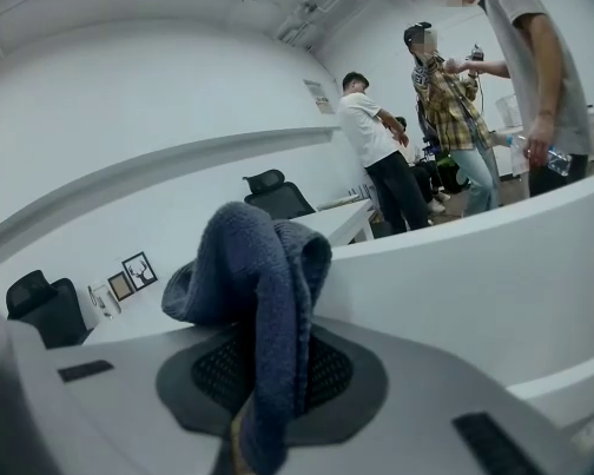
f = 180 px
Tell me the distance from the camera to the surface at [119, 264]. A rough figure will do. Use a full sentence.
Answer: The photo places the surface at [119, 264] at a depth of 0.8 m.
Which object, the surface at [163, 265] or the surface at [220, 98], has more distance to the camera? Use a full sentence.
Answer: Given the surface at [163, 265] and the surface at [220, 98], the farther one from the lens is the surface at [220, 98].
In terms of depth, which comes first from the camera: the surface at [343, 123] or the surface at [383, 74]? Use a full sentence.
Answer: Between the surface at [383, 74] and the surface at [343, 123], the nearer to the camera turns out to be the surface at [343, 123].
